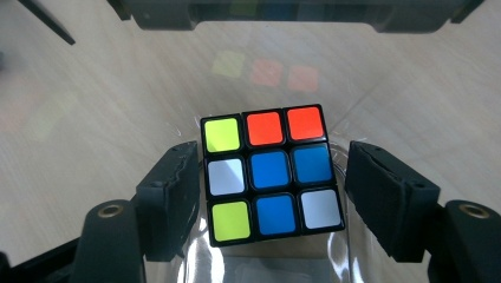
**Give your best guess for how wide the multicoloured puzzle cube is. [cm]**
4.6 cm

